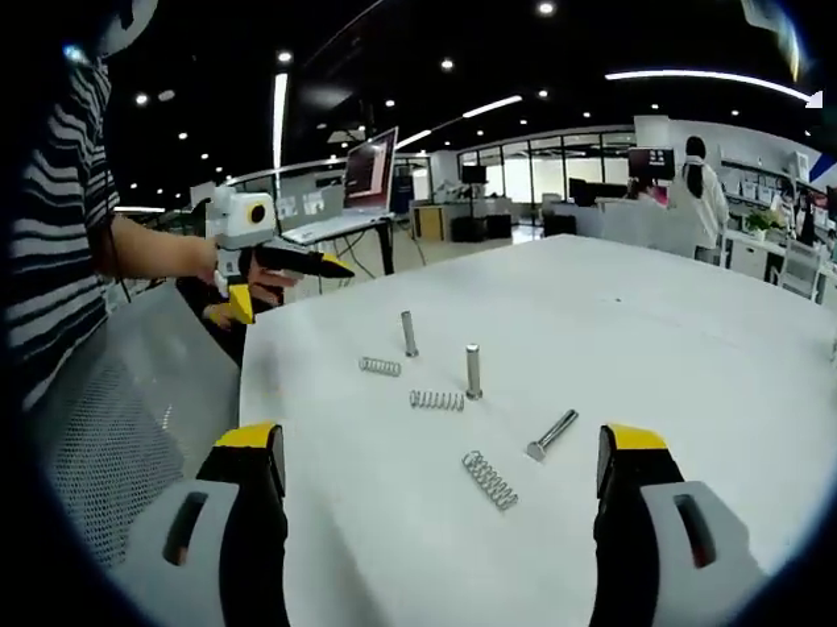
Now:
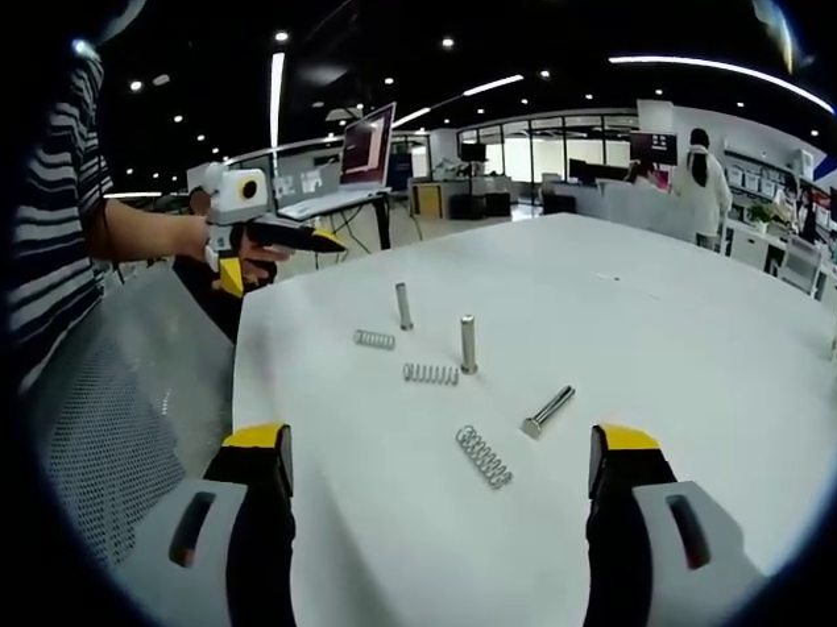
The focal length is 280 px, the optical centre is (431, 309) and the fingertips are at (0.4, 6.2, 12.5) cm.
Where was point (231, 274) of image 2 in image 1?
[240, 301]
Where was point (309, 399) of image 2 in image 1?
[316, 425]
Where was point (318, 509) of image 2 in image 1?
[319, 527]
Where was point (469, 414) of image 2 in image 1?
[475, 439]
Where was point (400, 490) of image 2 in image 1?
[408, 513]
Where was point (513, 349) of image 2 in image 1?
[517, 375]
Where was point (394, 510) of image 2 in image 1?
[403, 532]
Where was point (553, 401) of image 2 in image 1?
[557, 425]
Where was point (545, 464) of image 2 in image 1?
[549, 486]
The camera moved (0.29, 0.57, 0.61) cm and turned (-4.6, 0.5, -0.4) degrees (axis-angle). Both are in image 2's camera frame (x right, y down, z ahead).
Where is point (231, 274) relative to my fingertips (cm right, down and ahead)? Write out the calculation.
In image 1: (240, 301)
Lens distortion: too large to triangulate
Depth by eye: about 21.7 cm
Right of the camera: about -19.2 cm
Down from the camera: about -3.4 cm
From the fingertips = (right, down, depth) - fingertips = (-19.2, -3.4, 21.7) - (0.4, 6.2, 12.5) = (-19.6, -9.6, 9.2) cm
Between the fingers? no
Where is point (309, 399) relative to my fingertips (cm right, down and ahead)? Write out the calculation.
In image 1: (316, 425)
Lens distortion: too large to triangulate
Depth by eye: about 24.1 cm
Right of the camera: about -11.8 cm
Down from the camera: about 8.7 cm
From the fingertips = (right, down, depth) - fingertips = (-11.8, 8.7, 24.1) - (0.4, 6.2, 12.5) = (-12.2, 2.5, 11.6) cm
Between the fingers? no
